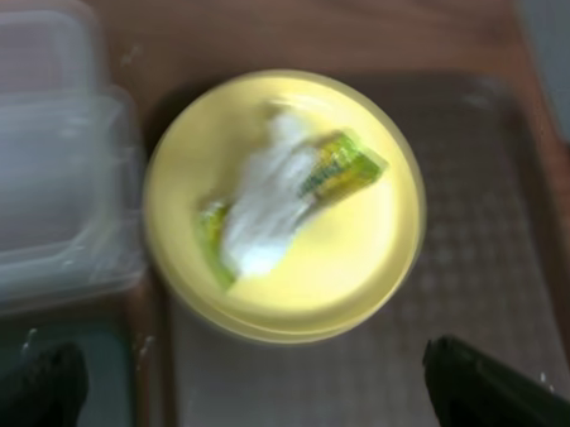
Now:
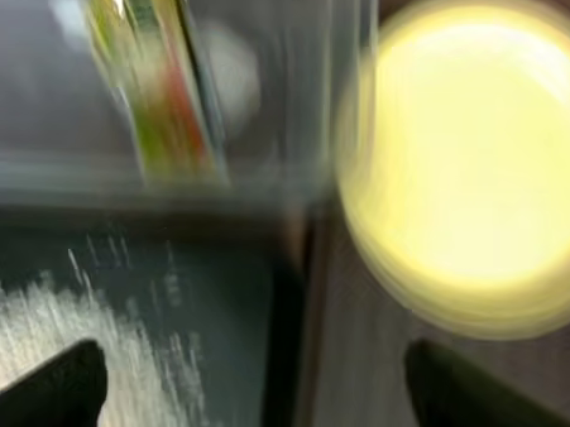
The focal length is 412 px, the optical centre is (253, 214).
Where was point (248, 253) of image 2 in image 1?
[100, 326]
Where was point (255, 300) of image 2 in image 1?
[113, 366]
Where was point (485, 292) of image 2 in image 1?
[317, 312]
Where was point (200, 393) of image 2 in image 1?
out of view
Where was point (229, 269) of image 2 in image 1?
[85, 344]
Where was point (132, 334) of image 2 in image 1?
hidden
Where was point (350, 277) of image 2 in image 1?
[196, 326]
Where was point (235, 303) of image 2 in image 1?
[95, 374]
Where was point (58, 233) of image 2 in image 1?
out of view
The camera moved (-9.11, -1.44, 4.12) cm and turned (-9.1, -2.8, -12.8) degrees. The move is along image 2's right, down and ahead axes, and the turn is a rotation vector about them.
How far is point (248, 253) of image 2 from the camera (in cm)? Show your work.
In image 1: (100, 326)
Lens distortion: small
Corrected for the turn = (100, 326) rotated by (9.1, 2.8, 12.8) degrees = (113, 225)
Shift in x = 113 - 248 = -135 px
Pixels from centre = 113 - 253 = -140 px
Depth = (focal length · move right - pixels from centre · move ahead) / shift = (412 · (-9.11) - (-140) · 4.12) / (-135) = (-3753.32 - (-576.8)) / (-135) = -3176.52 / (-135) = 23.5 cm
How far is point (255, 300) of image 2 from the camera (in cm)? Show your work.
In image 1: (113, 366)
Lens distortion: small
Corrected for the turn = (113, 366) rotated by (9.1, 2.8, 12.8) degrees = (118, 264)
Shift in x = 118 - 255 = -137 px
Pixels from centre = 118 - 253 = -135 px
Depth = (focal length · move right - pixels from centre · move ahead) / shift = (412 · (-9.11) - (-135) · 4.12) / (-137) = (-3753.32 - (-556.2)) / (-137) = -3197.12 / (-137) = 23.3 cm
